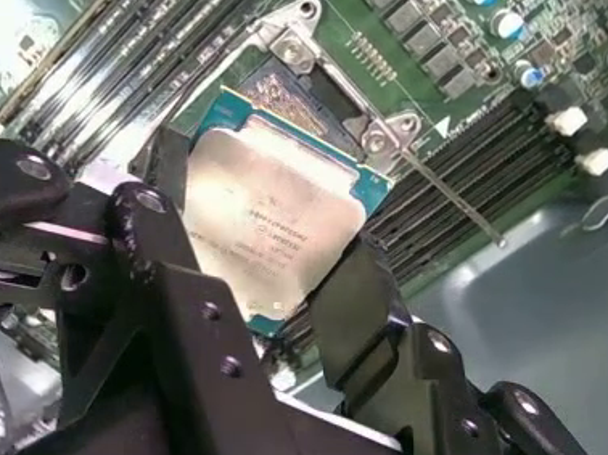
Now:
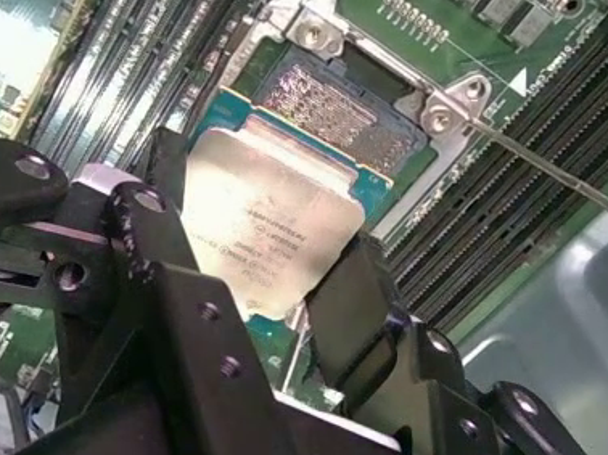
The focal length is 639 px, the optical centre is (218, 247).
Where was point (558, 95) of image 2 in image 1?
[469, 143]
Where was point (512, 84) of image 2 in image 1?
[437, 126]
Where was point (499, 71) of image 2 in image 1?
[429, 114]
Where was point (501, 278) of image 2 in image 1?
[400, 284]
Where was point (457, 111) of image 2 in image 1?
[391, 139]
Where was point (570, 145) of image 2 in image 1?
[471, 185]
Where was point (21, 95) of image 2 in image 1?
[35, 46]
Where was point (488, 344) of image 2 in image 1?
hidden
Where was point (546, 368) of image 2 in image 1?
hidden
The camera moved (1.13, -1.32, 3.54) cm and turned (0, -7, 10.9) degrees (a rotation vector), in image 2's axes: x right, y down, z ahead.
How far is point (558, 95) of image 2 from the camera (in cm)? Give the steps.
Same point in image 1: (469, 143)
Lens distortion: small
With the camera's turn undone = (469, 143) rotated by (0, 7, -10.9) degrees = (537, 81)
Disparity in x = 537 - 558 = -21 px
Pixels from centre = 537 - 218 = 319 px
Depth = (focal length × move right - pixels from centre × move ahead) / disparity = (639 × 1.13 - 319 × 3.54) / (-21) = (722.07 - 1129.26) / (-21) = -407.19 / (-21) = 19.4 cm
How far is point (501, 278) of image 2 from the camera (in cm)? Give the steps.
Same point in image 1: (400, 284)
Lens distortion: small
With the camera's turn undone = (400, 284) rotated by (0, 7, -10.9) degrees = (491, 241)
Disparity in y = 241 - 278 = -37 px
Pixels from centre = 241 - 247 = -6 px
Depth = (focal length × move down - pixels from centre × move ahead) / disparity = (639 × (-1.32) - (-6) × 3.54) / (-37) = (-843.48 - (-21.24)) / (-37) = -822.24 / (-37) = 22.2 cm
